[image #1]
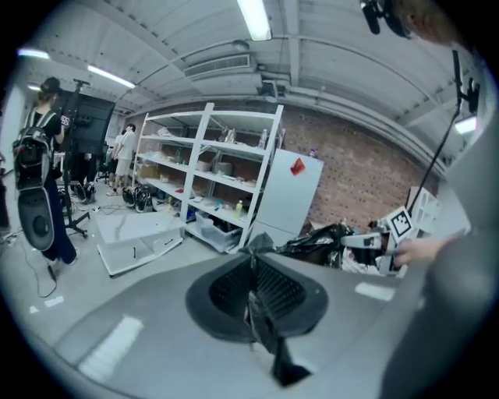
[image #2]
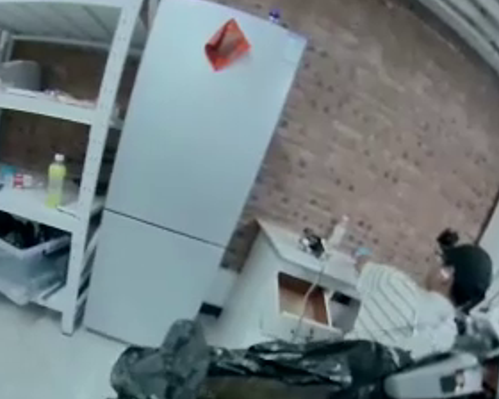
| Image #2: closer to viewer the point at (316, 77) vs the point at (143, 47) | the point at (143, 47) |
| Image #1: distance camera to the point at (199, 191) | 7.4 feet |
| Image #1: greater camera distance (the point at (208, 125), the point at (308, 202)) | the point at (208, 125) |
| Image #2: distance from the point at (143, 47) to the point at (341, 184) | 4.6 feet |
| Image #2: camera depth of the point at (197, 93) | 3.2 feet |
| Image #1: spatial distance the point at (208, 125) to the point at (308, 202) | 7.3 feet |
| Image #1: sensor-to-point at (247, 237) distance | 4.8 feet |
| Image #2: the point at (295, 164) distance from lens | 5.8 feet |
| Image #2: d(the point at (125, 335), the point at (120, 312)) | 0.5 feet |
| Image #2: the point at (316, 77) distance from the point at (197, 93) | 3.3 feet |
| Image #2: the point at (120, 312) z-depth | 3.6 feet |
